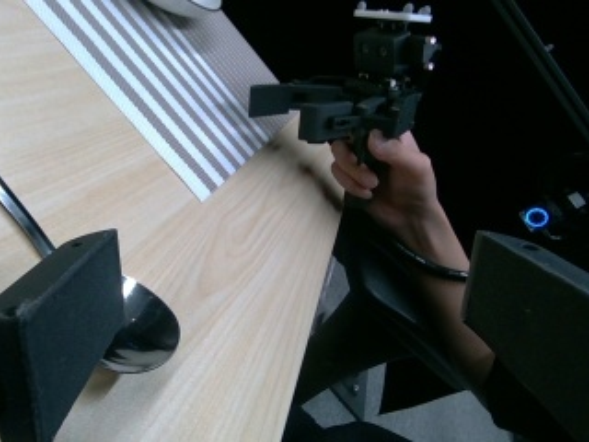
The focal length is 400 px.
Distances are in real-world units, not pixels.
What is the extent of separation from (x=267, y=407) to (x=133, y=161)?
13.6cm

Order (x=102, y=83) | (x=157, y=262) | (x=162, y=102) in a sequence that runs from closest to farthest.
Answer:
(x=157, y=262)
(x=102, y=83)
(x=162, y=102)

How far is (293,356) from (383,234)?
232mm

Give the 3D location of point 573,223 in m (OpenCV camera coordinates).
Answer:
(0.815, 0.008, 1.246)

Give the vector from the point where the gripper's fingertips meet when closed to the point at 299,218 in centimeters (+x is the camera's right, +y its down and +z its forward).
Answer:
(0.4, -1.0, 20.2)

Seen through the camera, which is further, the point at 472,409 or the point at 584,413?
the point at 472,409

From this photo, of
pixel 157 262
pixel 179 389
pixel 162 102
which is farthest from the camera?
pixel 162 102

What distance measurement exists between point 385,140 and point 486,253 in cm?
22.8

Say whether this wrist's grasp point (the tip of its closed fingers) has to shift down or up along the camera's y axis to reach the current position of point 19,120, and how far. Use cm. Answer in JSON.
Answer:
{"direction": "up", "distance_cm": 4.9}

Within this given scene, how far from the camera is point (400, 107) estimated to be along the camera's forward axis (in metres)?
0.288

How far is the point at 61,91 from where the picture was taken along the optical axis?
0.182 meters

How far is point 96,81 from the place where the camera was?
20.7 centimetres

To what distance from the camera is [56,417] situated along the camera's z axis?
59 millimetres

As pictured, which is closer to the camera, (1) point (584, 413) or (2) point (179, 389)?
(1) point (584, 413)

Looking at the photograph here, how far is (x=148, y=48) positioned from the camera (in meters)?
0.271

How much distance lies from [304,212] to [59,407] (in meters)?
0.276

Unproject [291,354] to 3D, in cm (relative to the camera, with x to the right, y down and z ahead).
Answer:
(-0.2, 7.1, 21.4)

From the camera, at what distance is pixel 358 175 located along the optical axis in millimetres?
348

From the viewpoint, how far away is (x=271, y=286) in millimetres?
234

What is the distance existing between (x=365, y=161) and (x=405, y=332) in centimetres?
17.5

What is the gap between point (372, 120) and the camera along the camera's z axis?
0.931 feet

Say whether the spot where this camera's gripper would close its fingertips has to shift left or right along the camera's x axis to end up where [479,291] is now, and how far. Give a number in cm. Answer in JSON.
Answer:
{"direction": "right", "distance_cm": 4.5}

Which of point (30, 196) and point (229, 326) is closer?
point (30, 196)

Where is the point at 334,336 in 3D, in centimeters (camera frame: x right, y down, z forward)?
(4.6, 13.6, 47.8)

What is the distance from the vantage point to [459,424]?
1822mm

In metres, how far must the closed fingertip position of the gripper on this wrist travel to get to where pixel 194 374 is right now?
0.079

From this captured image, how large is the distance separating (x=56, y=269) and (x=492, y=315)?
90 millimetres
